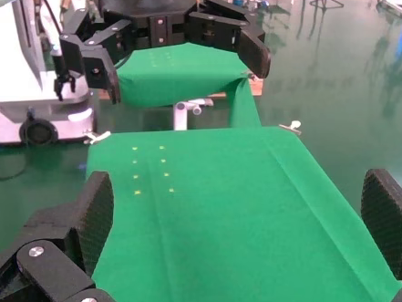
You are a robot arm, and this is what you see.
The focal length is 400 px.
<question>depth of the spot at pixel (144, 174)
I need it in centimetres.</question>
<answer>101.5 centimetres from the camera.</answer>
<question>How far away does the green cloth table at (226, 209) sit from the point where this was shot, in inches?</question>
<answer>Its depth is about 35.0 inches.</answer>
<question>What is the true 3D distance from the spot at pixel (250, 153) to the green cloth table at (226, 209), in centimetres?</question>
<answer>Around 25.3 centimetres, point to point.</answer>
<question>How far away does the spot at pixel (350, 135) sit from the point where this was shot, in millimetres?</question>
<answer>Close to 2636 millimetres.</answer>
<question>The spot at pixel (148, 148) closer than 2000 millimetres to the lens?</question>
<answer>Yes.</answer>
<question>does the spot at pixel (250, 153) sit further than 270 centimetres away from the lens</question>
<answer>No.</answer>
